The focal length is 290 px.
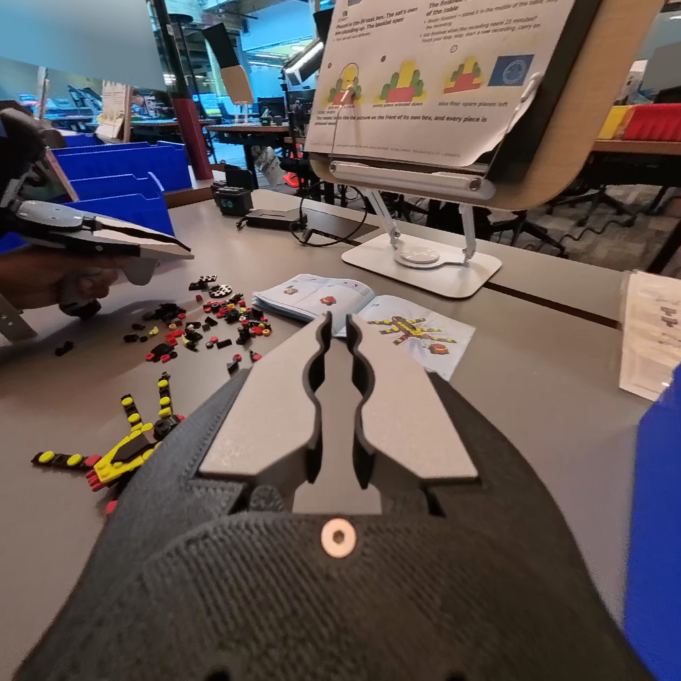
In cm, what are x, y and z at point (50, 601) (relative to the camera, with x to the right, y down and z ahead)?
(-15.7, 14.1, 15.5)

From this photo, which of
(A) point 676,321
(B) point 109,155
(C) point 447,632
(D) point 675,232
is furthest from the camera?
(D) point 675,232

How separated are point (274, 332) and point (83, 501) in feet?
0.68

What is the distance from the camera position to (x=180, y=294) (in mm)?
409

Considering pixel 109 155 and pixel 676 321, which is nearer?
pixel 676 321

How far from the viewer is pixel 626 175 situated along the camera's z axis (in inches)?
48.59

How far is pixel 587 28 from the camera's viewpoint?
0.764ft

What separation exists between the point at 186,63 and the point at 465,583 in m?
5.66

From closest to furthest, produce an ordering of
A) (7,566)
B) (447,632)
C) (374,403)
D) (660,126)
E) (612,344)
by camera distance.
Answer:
(447,632), (374,403), (7,566), (612,344), (660,126)

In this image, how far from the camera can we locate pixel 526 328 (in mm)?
330

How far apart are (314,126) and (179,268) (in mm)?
304

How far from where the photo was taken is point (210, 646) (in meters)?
0.04

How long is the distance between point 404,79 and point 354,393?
1.154ft

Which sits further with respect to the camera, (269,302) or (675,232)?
(675,232)

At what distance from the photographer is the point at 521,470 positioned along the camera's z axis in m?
0.07

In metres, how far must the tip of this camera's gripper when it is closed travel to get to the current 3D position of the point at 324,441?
0.12

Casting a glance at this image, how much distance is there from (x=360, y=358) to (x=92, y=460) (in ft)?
0.74

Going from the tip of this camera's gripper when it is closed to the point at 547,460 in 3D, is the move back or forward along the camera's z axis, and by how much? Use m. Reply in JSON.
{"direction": "forward", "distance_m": 0.056}

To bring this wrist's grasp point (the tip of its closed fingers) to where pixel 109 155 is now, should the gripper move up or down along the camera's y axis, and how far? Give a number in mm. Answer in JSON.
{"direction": "up", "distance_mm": 423}

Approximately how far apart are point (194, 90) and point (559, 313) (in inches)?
221.59

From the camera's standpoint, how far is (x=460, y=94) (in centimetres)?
28.9

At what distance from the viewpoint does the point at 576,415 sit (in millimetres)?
238

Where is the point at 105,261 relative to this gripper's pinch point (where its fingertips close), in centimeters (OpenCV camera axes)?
(-26.2, -7.3, 16.6)

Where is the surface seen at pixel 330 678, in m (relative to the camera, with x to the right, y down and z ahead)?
(-0.001, 0.043, 0.037)

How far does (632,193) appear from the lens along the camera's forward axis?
3315 millimetres

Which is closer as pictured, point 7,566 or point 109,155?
point 7,566

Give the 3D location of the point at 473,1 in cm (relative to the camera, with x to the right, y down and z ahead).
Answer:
(12.9, -32.8, 27.7)
